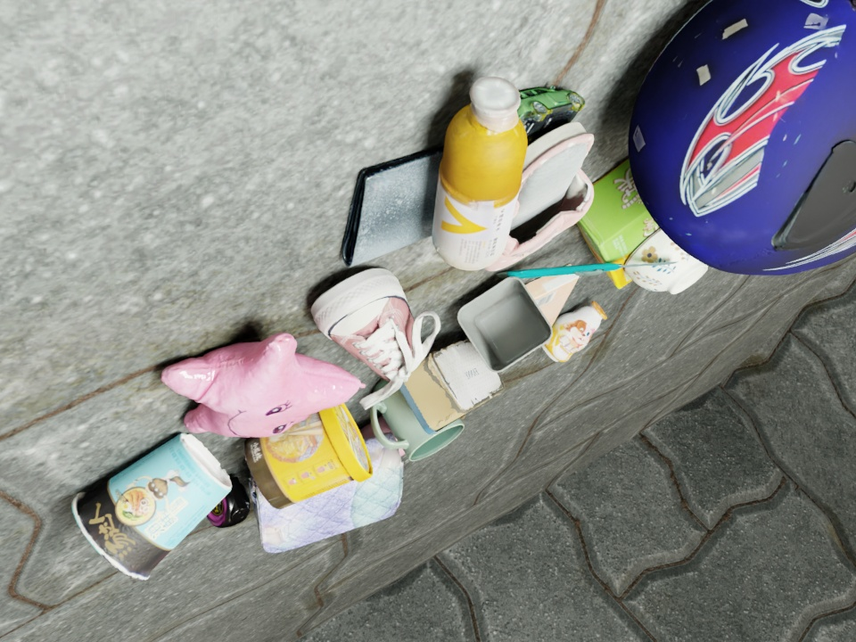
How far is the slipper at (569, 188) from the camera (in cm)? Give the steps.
Edge pixels: (569, 122), (518, 262)
True size across the view ≈ 14.6 cm
Apparent size = √((569 - 518)² + (262 - 122)²) = 149 px
Focal length ≈ 820 px
Depth = focal length · true size / apparent size = 820 · 14.6 / 149 = 80.3 cm
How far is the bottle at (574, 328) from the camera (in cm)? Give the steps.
Edge pixels: (596, 302), (552, 360)
True size across the view ≈ 11.5 cm
Apparent size = √((596 - 552)² + (360 - 302)²) = 73 px
Depth = focal length · true size / apparent size = 820 · 11.5 / 73 = 129.2 cm
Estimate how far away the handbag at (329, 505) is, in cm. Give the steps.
Edge pixels: (257, 520), (403, 470)
True size across the view ≈ 20.3 cm
Apparent size = √((403 - 257)² + (520 - 470)²) = 154 px
Depth = focal length · true size / apparent size = 820 · 20.3 / 154 = 108.1 cm
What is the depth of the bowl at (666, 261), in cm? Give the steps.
Edge pixels: (638, 246), (690, 287)
True size across the view ≈ 8.2 cm
Apparent size = √((690 - 638)² + (287 - 246)²) = 66 px
Depth = focal length · true size / apparent size = 820 · 8.2 / 66 = 101.9 cm
